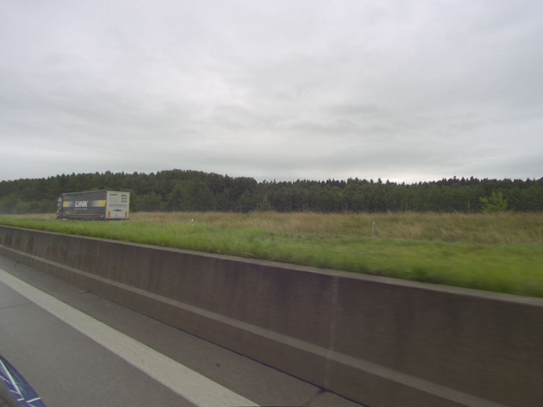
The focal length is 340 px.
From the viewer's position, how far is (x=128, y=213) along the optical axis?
35.6 metres

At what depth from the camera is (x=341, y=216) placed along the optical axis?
32796 millimetres

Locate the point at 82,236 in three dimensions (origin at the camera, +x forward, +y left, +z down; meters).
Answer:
(7.12, 3.94, 0.68)

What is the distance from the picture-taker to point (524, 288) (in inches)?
86.9

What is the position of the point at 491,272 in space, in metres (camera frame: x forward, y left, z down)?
(2.61, -1.70, 0.52)

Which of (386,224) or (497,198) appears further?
(497,198)

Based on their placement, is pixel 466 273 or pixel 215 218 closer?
pixel 466 273

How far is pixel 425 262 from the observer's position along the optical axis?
3404 millimetres

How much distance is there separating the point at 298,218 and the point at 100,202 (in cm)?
2138

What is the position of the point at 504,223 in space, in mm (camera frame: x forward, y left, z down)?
(22984, -15936, 1321)

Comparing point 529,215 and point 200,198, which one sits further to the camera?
point 200,198

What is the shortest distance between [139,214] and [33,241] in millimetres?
28877

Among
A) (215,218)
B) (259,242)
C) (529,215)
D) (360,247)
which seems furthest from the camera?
(215,218)

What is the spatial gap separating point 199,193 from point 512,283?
6847cm

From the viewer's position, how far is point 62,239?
287 inches

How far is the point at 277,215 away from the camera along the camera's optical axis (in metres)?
40.0

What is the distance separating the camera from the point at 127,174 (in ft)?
115

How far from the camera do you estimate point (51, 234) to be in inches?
323

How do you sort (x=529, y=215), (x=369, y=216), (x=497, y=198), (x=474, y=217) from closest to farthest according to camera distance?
(x=529, y=215) → (x=474, y=217) → (x=369, y=216) → (x=497, y=198)

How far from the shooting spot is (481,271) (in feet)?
8.73

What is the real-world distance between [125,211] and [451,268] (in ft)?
120

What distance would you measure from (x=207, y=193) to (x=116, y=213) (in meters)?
32.5

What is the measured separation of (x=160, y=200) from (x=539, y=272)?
8149 centimetres
